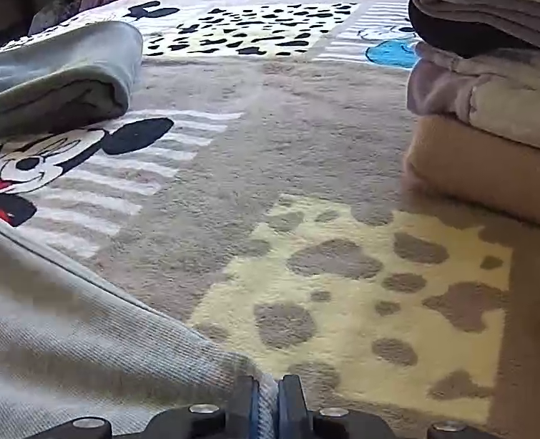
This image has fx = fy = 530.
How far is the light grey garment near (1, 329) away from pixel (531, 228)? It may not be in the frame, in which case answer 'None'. Looks like 27.3 cm.
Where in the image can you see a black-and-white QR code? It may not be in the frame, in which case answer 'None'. None
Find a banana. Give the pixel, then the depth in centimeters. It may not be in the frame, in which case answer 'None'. None
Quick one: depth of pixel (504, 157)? Depth: 27.7 cm.
